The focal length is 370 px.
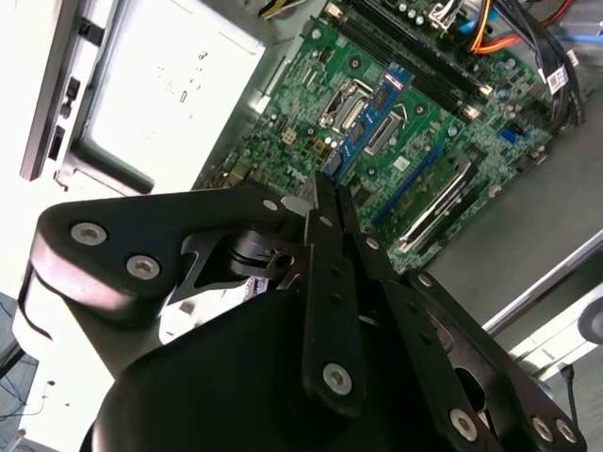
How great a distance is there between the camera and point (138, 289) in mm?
70

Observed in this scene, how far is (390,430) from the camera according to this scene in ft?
0.23

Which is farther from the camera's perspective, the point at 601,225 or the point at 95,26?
the point at 601,225

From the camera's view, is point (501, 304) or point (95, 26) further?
point (501, 304)

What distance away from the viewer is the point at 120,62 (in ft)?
0.72

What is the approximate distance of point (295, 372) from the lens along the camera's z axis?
0.220 feet

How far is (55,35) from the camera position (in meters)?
0.20

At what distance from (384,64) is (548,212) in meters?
0.19

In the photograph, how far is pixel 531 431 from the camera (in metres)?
0.08

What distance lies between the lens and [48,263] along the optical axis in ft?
0.23

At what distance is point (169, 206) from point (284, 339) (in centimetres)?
4.5

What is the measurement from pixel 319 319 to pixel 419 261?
0.38m

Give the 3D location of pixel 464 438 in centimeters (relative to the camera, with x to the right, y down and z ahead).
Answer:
(2.9, 3.8, 6.4)

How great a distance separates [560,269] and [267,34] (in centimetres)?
25.0

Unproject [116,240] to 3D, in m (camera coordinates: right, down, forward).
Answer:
(-0.038, 0.004, 0.077)

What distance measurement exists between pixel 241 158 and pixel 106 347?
0.34 metres

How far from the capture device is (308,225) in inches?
4.62

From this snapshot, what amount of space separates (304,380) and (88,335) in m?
0.04

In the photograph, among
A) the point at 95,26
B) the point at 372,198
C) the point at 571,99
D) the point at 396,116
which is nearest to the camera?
the point at 95,26

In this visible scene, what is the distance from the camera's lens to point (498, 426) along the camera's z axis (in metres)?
0.09

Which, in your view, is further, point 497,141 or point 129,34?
point 497,141

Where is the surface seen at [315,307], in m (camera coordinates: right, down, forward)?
(0.003, 0.018, 0.080)

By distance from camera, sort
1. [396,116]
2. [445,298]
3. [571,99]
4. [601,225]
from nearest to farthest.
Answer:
[445,298] → [601,225] → [571,99] → [396,116]
